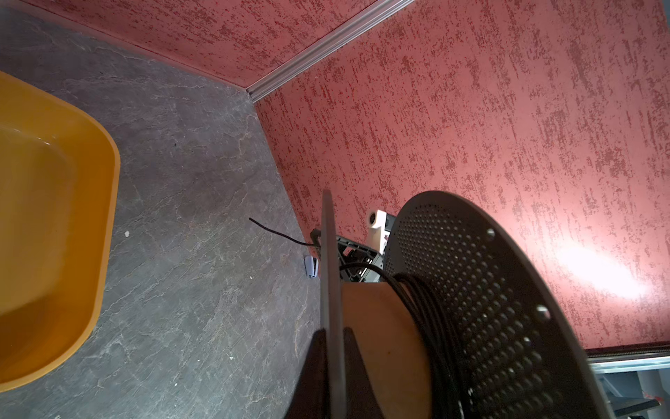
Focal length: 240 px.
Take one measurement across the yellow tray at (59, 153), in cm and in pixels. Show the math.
True span ≈ 23.6 cm
Opposite edges: (59, 99), (59, 364)
Apparent span = 364 - 99 = 265 px
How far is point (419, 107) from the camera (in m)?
0.646
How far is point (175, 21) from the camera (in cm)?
41.5
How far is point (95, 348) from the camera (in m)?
0.260
